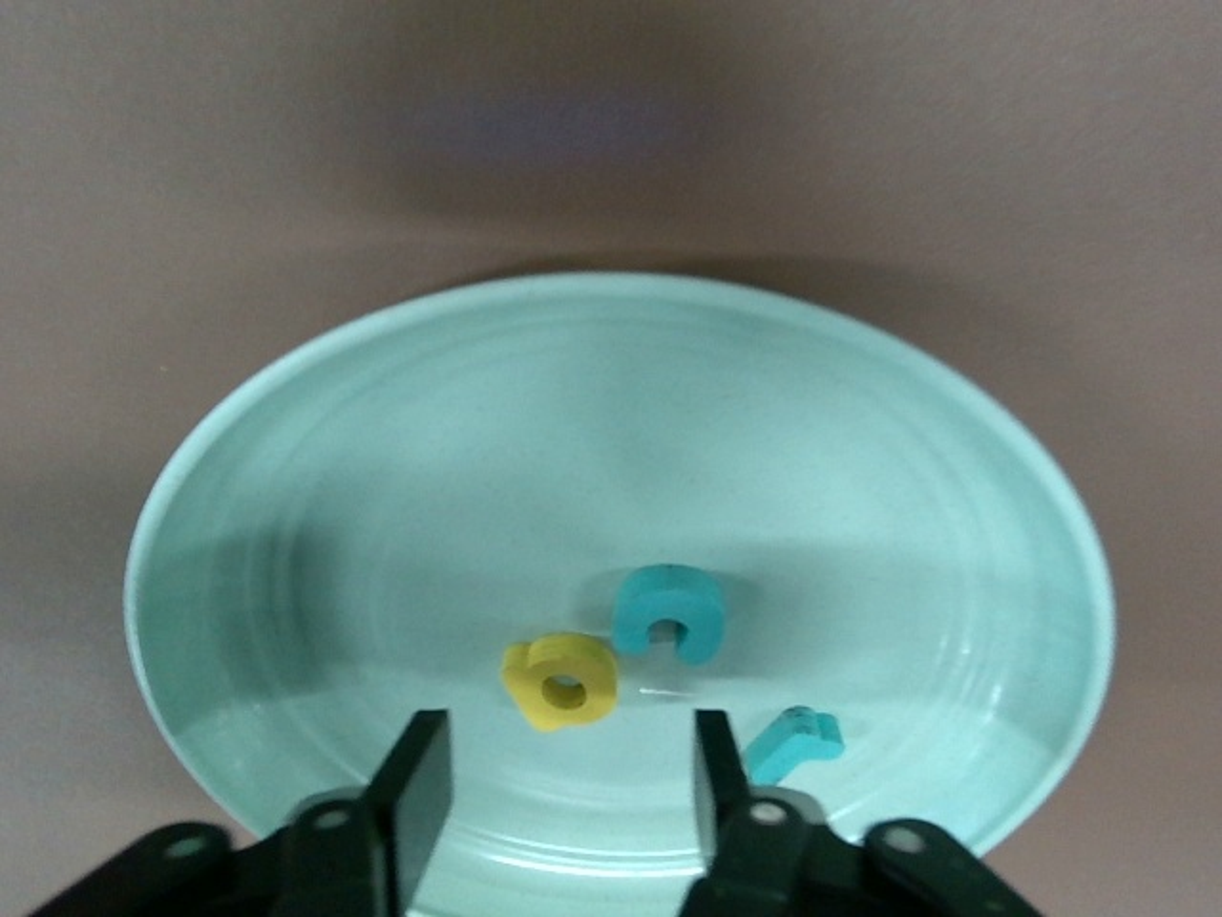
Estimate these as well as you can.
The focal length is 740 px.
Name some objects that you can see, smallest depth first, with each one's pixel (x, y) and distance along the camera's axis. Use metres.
blue c-shaped piece: [692, 598], 0.153 m
light green bowl: [354, 541], 0.154 m
small blue block: [797, 736], 0.177 m

